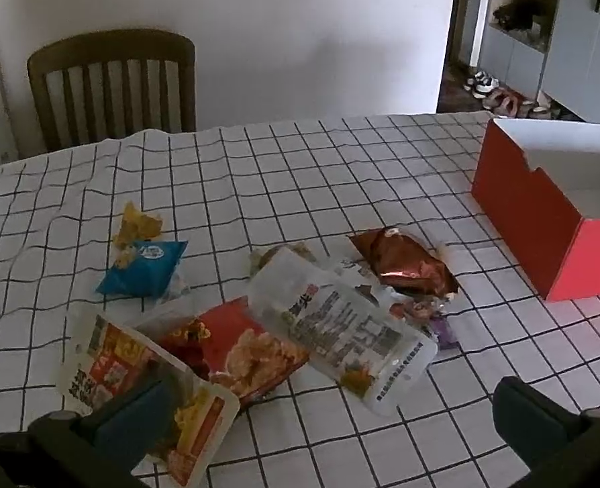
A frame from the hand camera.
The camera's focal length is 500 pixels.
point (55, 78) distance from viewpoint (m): 1.172
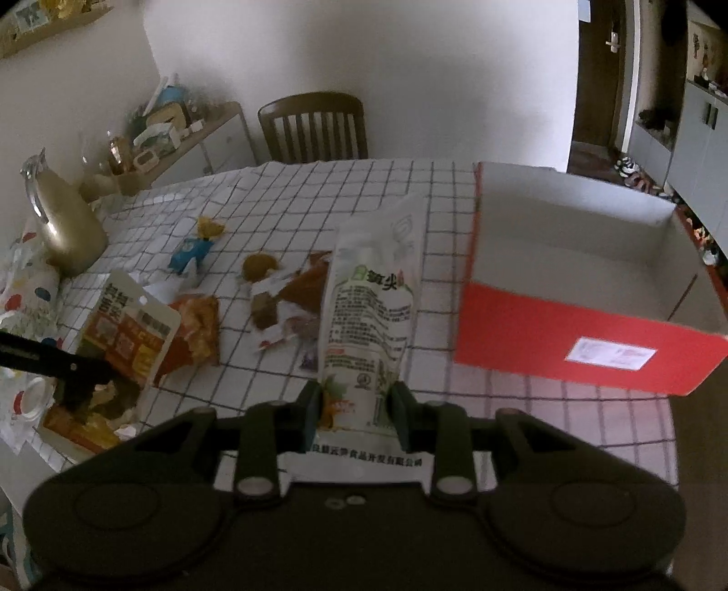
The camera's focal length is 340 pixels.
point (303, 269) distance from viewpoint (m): 0.439
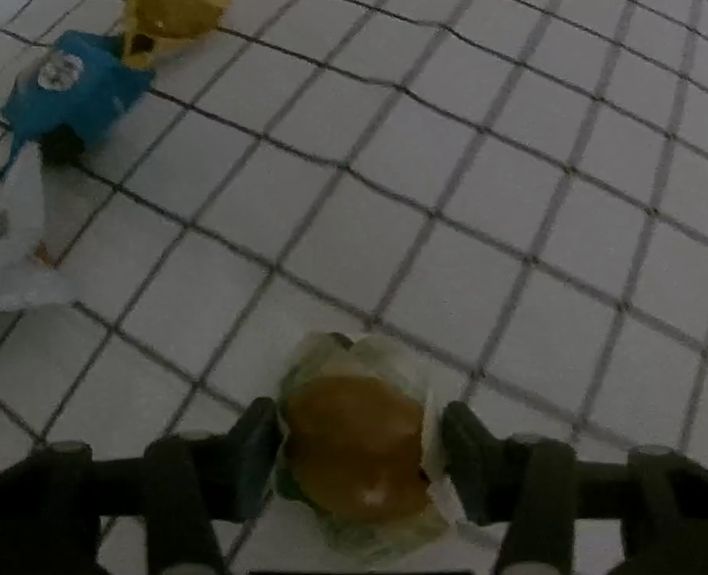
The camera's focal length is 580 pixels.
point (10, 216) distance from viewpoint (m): 0.168
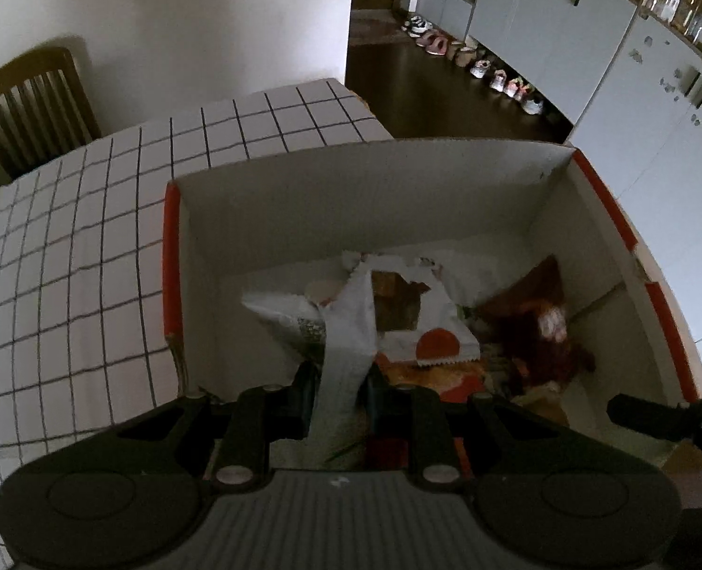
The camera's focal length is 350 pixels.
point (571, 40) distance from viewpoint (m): 1.168
